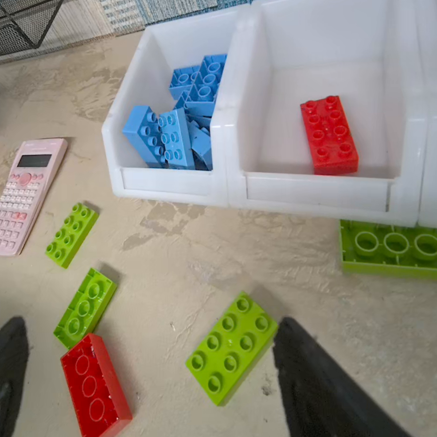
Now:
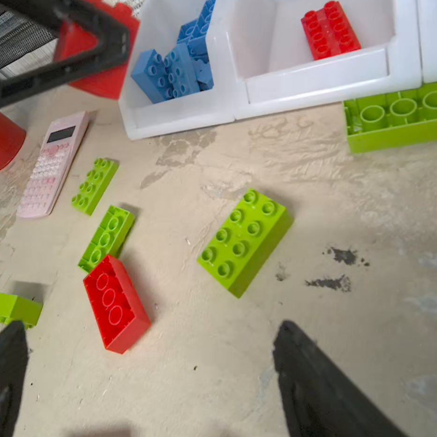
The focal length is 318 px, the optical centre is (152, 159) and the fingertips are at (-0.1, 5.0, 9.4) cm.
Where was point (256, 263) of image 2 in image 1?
[244, 374]
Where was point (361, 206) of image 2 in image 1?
[347, 330]
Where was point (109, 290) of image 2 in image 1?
[90, 377]
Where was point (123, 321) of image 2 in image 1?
[105, 419]
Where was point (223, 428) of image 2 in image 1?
out of view
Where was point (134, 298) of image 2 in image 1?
[116, 389]
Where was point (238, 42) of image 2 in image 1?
[242, 133]
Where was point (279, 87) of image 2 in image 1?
[280, 191]
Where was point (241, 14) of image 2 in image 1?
[247, 102]
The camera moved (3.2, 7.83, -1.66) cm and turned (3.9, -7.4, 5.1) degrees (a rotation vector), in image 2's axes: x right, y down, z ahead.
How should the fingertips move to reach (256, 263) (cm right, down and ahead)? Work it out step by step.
Same point in image 1: (244, 374)
Lens distortion: small
Without the rotation = (244, 374) rotated by (-3.9, 7.4, -5.1) degrees = (319, 408)
Disparity in y = 408 - 263 = 145 px
Pixels from centre = 408 - 159 = 249 px
Depth = (focal length × move down - pixels from centre × move ahead) / disparity = (318 × 7.83 - 249 × (-1.66)) / 145 = (2489.94 - (-413.34)) / 145 = 2903.28 / 145 = 20.0 cm
Right of the camera ≈ 6.6 cm
Down from the camera ≈ 6.1 cm
Offset = (right, down, depth) - fingertips = (6.6, 6.1, 20.0) - (-0.1, 5.0, 9.4) = (6.7, 1.1, 10.6) cm
Is that point where the fingertips would close? no
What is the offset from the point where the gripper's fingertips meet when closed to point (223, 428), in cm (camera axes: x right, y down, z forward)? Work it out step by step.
Same point in image 1: out of view, so can't triangulate
Depth ≈ 18.0 cm
Right of the camera ≈ 4.1 cm
Down from the camera ≈ 14.3 cm
Offset = (right, down, depth) - fingertips = (4.1, 14.3, 18.0) - (-0.1, 5.0, 9.4) = (4.2, 9.3, 8.6) cm
Is that point where the fingertips would close? no
